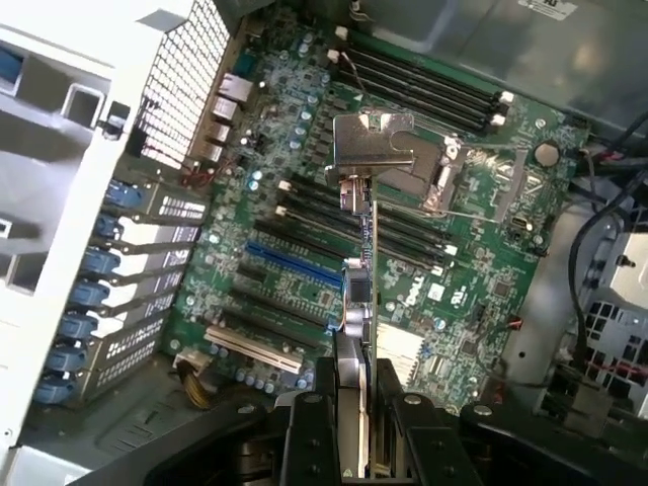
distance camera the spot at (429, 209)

33.8 cm

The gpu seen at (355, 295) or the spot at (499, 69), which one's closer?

the gpu seen at (355, 295)

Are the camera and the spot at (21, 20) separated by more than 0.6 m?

no

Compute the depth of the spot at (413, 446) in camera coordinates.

8.2 cm

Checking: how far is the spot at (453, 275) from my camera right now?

34.4 cm

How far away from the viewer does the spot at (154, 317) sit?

31.7 cm

